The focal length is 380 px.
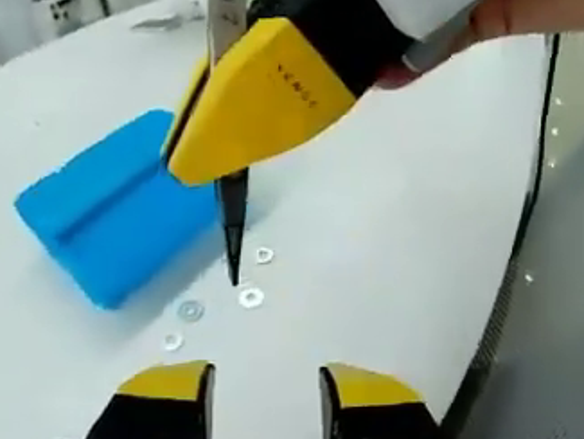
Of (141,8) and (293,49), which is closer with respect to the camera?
(293,49)

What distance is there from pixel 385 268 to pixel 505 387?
0.391 feet

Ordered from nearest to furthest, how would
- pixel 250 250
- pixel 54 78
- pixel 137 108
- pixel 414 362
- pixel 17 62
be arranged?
pixel 414 362, pixel 250 250, pixel 137 108, pixel 54 78, pixel 17 62

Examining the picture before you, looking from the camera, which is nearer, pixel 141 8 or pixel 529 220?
pixel 529 220

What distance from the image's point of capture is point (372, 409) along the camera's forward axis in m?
0.088

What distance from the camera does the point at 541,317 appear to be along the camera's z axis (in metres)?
0.215

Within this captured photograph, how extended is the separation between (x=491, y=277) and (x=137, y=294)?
9.98 inches

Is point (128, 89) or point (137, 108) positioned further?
point (128, 89)

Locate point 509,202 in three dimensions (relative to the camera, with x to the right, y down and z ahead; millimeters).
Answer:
(195, -10, 301)

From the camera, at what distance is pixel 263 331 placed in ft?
0.759

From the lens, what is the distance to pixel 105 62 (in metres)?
0.612

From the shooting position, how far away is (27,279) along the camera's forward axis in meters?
0.257

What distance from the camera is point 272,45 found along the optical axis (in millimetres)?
74

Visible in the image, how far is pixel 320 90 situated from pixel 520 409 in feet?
0.707

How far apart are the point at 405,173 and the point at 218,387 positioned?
240 millimetres

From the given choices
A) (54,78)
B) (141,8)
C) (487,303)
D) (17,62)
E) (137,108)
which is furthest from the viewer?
(141,8)

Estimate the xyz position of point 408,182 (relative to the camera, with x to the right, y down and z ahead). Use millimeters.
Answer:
(105, -31, 328)

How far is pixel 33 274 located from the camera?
262mm

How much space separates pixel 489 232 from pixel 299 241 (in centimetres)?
15.4

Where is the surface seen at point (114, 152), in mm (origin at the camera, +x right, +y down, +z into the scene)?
(-161, -58, 313)

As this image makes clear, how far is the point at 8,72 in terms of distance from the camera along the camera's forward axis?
67.0cm

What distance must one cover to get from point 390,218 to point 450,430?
170mm

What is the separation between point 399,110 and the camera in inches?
16.47
